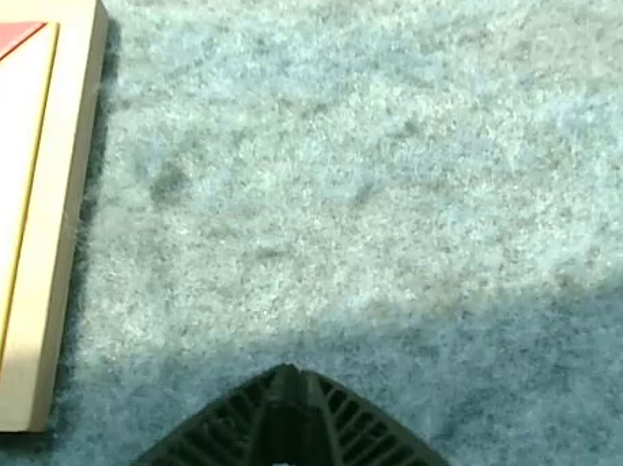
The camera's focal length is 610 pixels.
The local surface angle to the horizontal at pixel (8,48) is 2 deg.
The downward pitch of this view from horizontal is 70 deg.
